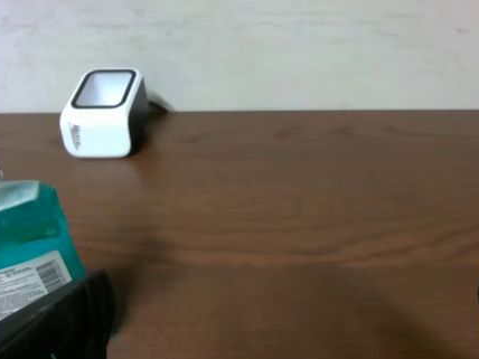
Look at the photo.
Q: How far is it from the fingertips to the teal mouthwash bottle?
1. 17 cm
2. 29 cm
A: 1
